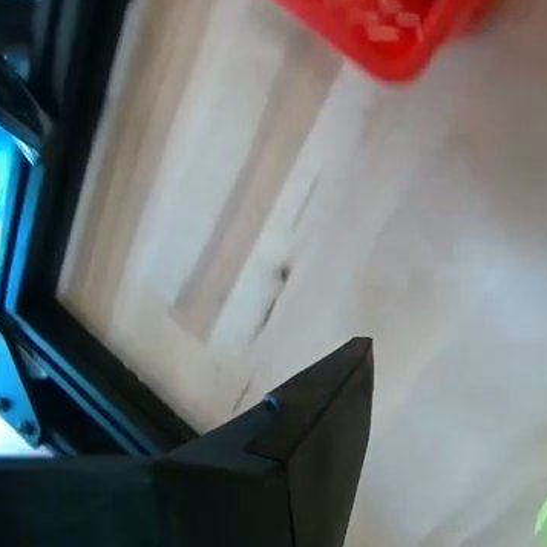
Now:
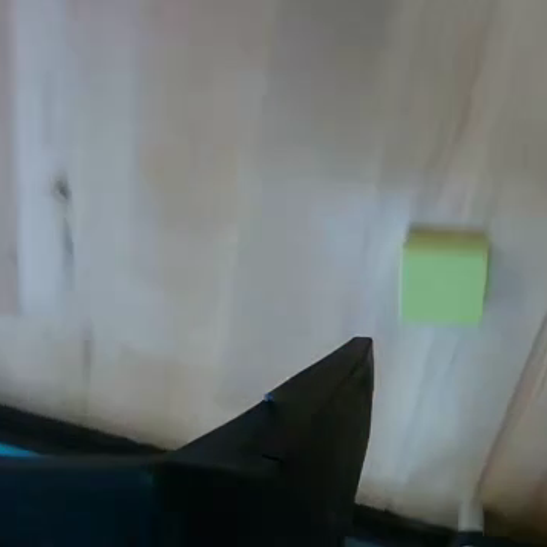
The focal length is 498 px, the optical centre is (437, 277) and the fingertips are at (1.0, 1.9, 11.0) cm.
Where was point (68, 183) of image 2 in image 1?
[290, 271]
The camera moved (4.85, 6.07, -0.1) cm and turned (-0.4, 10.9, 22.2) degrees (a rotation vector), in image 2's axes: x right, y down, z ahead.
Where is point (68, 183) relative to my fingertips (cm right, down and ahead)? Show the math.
Same point in image 1: (290, 271)
Lens distortion: small
Corrected for the turn = (290, 271) rotated by (0.4, -10.9, -22.2) degrees = (191, 346)
Shift in y = 346 - 183 = 163 px
Pixels from centre = 346 - 277 = 69 px
Depth = (focal length * move down - pixels from centre * move ahead) / shift = (498 * 6.07 - 69 * (-0.1)) / 163 = (3022.86 - (-6.9)) / 163 = 3029.76 / 163 = 18.6 cm
Right of the camera ≈ -14.0 cm
Down from the camera ≈ -3.6 cm
Offset = (right, down, depth) - fingertips = (-14.0, -3.6, 18.6) - (1.0, 1.9, 11.0) = (-15.0, -5.5, 7.6) cm
Between the fingers? no
